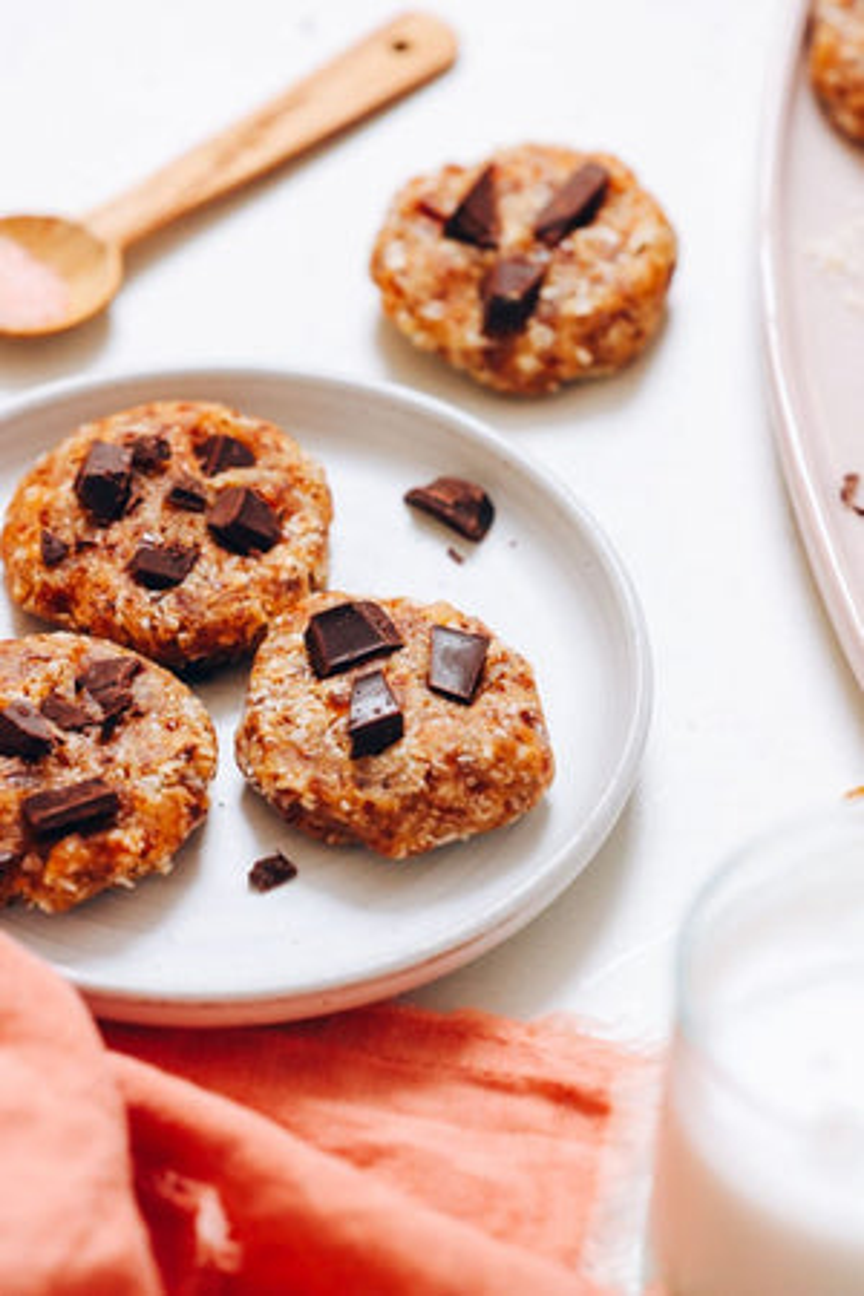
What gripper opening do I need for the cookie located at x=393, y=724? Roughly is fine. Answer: 0.06 m
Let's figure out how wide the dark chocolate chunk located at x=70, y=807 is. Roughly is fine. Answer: 0.01 m
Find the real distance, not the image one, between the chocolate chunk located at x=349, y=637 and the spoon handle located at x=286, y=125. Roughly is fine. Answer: 0.20 m
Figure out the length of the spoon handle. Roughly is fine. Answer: 0.11 m
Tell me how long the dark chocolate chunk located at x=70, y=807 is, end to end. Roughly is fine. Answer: 0.02 m
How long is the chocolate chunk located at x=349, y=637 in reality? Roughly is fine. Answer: 0.02 m
